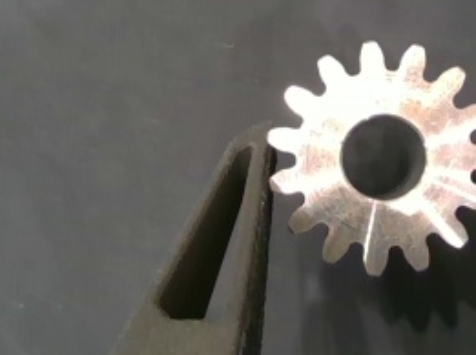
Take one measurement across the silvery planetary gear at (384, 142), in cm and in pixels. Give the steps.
Physical span ≈ 3.7 cm
Edge pixels: (380, 49), (389, 251)
Span in the image = √((389 - 380)² + (251 - 49)²) = 202 px
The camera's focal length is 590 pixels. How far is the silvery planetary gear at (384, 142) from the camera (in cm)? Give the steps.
Depth = focal length · physical span / span in the image = 590 · 3.7 / 202 = 10.8 cm
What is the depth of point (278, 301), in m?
0.152
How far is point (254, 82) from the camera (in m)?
0.154
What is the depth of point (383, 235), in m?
0.107
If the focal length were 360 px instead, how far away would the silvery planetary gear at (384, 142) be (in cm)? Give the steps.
Depth = focal length · physical span / span in the image = 360 · 3.7 / 202 = 6.6 cm
